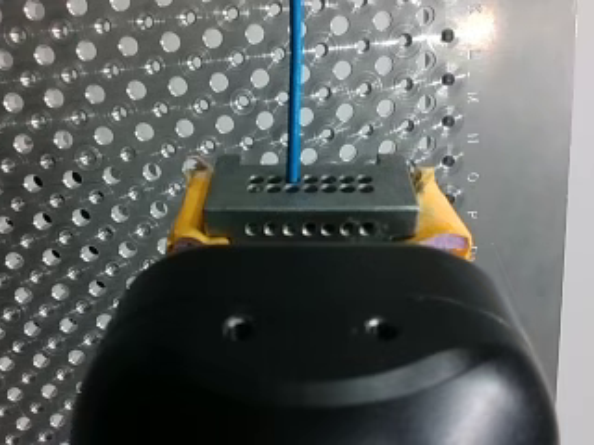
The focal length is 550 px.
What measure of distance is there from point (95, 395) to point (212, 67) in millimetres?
222

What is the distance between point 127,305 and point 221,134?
0.210 metres

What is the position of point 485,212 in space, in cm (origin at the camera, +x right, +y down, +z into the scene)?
(10.0, -0.5, 29.6)

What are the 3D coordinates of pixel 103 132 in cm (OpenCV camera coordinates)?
(-9.7, -4.5, 27.7)

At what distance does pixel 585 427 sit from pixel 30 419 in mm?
341

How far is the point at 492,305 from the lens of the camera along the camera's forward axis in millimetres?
75

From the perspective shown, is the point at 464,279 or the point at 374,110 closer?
the point at 464,279

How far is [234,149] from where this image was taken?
28.2 centimetres

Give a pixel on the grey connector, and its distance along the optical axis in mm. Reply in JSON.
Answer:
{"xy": [312, 190], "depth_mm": 119}

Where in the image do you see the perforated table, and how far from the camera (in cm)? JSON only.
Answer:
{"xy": [19, 139], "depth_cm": 27.7}

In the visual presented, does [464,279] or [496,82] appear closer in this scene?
[464,279]

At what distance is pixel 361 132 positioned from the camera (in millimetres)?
282

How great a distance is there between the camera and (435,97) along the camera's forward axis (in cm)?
27.7

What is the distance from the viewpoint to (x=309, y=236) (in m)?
0.115

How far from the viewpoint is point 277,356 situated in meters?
0.065

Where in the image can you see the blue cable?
(296,84)

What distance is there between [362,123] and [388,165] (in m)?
0.163

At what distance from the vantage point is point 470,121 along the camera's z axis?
281mm

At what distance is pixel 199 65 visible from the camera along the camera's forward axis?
269 millimetres

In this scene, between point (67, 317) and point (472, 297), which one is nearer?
point (472, 297)
